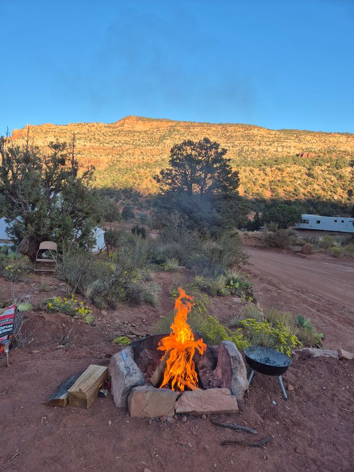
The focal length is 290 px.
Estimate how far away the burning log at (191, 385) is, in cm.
319.7
